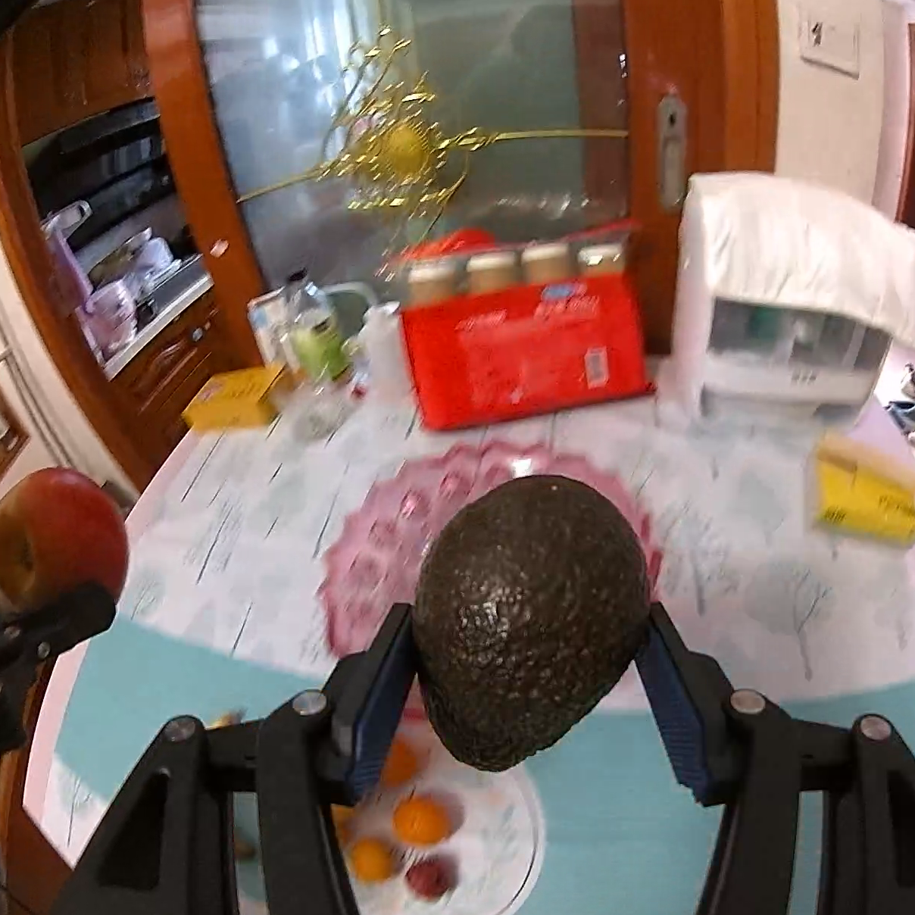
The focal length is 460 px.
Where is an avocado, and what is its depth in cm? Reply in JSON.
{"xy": [531, 592], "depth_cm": 8.8}
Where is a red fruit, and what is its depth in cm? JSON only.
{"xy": [434, 876], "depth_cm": 23.0}
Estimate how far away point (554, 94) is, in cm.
42.8
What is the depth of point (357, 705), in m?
0.072
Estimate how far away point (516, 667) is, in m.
0.087
